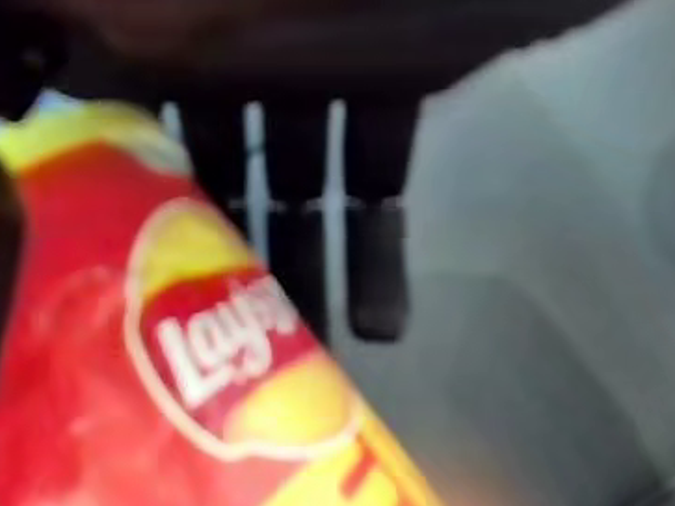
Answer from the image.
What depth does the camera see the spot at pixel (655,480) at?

~24.8 cm

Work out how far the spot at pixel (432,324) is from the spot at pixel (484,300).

~2.4 cm

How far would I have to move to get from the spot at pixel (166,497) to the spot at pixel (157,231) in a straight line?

~3.6 cm

